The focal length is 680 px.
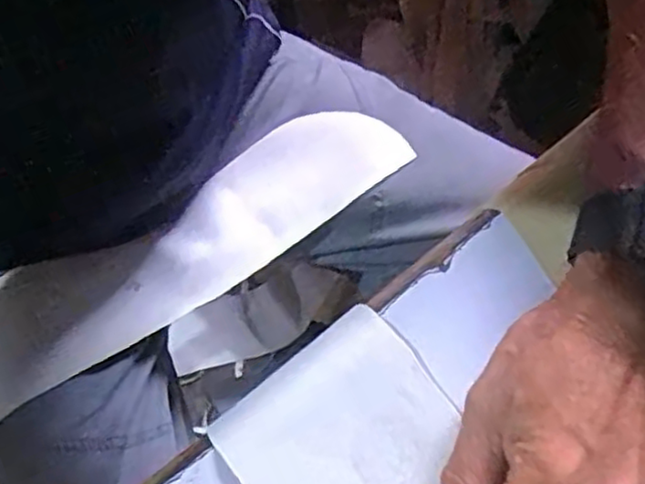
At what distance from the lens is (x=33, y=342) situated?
1.674 ft

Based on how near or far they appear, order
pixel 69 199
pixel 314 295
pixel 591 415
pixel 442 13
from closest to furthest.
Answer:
pixel 591 415, pixel 69 199, pixel 314 295, pixel 442 13

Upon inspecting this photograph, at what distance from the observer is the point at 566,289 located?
28.8 cm

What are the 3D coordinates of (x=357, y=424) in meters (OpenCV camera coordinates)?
(0.015, 0.082, 0.306)

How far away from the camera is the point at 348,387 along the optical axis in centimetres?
31.3

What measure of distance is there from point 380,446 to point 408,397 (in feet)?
0.081

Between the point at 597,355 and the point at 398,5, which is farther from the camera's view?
the point at 398,5

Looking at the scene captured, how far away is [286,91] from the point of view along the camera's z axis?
1.949 ft

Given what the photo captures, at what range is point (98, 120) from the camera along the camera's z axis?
0.532m

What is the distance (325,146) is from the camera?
22.63 inches

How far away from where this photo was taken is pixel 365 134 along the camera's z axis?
1.870 feet

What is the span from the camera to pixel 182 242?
1.788ft

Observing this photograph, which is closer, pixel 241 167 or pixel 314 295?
pixel 241 167

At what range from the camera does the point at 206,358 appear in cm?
107.7

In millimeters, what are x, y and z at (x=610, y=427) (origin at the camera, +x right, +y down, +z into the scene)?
(106, 68, 256)

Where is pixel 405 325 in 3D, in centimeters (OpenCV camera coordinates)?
(3.9, 3.9, 32.1)

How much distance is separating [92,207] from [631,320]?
0.407 m

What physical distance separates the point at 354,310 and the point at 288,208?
0.795 feet

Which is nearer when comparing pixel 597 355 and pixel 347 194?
pixel 597 355

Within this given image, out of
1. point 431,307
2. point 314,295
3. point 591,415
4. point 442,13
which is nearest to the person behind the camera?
point 591,415

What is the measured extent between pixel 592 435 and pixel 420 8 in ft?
3.804

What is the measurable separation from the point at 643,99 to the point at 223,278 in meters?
0.341

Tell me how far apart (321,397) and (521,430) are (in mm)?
90
